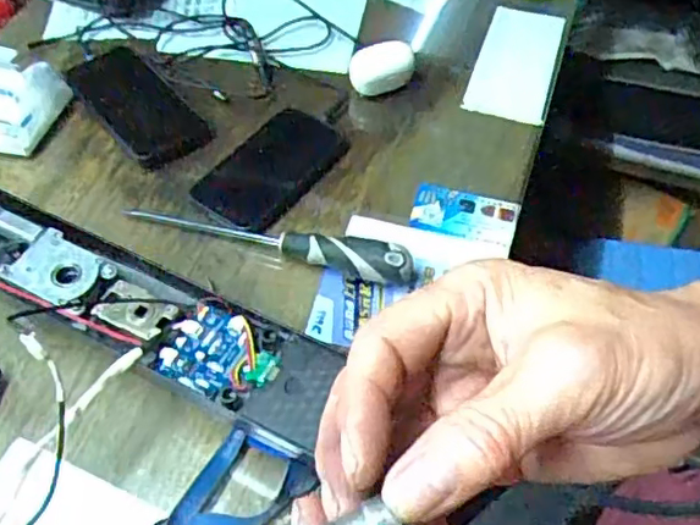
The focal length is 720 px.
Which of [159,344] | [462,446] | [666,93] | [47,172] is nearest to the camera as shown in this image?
[462,446]

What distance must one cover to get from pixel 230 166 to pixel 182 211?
0.069m

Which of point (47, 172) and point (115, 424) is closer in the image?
point (115, 424)

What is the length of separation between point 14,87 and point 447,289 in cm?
60.8

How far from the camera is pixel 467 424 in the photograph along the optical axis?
0.197 meters

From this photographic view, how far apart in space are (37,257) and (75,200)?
0.123 m

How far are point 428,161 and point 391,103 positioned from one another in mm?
76

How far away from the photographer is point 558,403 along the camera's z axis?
194mm

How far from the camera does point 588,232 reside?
1123 millimetres

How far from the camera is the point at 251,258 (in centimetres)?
61.2

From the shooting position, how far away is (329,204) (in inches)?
25.41

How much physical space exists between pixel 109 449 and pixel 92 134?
327mm

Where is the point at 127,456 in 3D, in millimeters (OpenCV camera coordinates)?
(-159, 139, 510)

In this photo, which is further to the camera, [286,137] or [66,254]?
[286,137]

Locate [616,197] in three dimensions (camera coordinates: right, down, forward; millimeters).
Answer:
(409, -100, 1103)

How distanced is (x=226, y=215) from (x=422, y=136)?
0.689 feet

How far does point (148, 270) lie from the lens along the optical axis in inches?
21.24

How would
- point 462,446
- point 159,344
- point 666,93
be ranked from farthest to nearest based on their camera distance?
point 666,93 → point 159,344 → point 462,446

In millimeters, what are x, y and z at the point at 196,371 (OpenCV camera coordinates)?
(-104, 74, 483)

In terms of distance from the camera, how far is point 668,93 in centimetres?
105.9

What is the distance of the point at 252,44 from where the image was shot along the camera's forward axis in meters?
0.765

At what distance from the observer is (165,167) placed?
67.0 cm

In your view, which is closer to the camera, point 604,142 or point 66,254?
point 66,254
